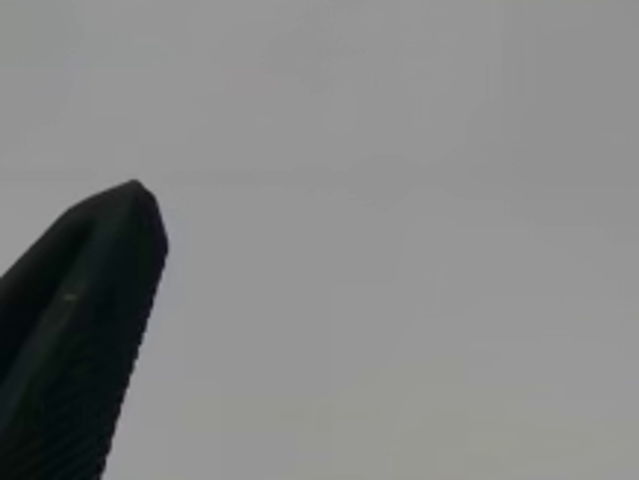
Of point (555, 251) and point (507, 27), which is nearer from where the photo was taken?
point (555, 251)

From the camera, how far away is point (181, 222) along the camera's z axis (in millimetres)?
333

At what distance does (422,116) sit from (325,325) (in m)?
0.12

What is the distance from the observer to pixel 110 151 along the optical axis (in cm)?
36.3

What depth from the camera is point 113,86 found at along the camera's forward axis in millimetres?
394

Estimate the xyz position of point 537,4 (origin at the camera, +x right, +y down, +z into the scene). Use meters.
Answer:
(0.101, -0.108, 0.431)

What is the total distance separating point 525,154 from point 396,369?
0.373 feet

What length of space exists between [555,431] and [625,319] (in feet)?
0.16

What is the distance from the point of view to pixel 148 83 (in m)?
0.40

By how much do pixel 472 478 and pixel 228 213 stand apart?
13.2cm

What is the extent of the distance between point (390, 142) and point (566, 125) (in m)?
0.07

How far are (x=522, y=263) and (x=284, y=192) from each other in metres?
0.09

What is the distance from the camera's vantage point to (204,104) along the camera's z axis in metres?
0.38

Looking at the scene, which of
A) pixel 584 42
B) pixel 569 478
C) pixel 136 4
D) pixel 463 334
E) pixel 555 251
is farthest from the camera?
pixel 136 4

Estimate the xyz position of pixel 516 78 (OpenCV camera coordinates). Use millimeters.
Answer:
(82, -67, 389)

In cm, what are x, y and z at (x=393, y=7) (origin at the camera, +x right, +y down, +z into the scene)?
(3.4, -10.5, 43.3)

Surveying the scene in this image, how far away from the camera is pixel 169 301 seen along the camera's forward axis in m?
0.30

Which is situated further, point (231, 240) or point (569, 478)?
point (231, 240)

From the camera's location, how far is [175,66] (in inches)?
15.89

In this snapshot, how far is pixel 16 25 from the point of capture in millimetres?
433

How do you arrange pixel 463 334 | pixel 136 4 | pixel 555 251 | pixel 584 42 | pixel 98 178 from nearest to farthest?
pixel 463 334 < pixel 555 251 < pixel 98 178 < pixel 584 42 < pixel 136 4

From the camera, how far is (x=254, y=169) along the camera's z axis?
13.85 inches

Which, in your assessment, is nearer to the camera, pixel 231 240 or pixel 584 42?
pixel 231 240
